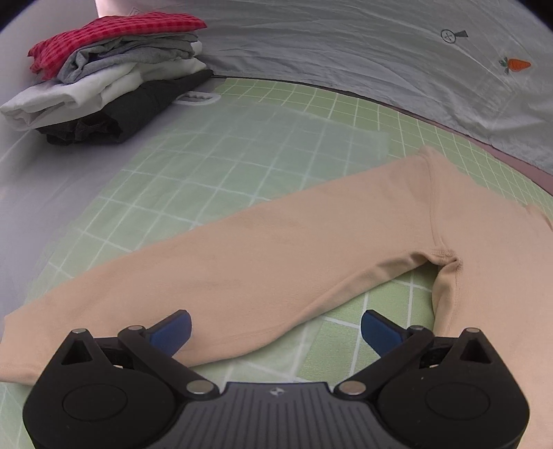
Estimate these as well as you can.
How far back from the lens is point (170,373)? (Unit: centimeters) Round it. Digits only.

6

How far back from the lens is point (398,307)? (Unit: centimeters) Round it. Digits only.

18

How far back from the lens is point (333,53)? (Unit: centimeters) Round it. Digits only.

36

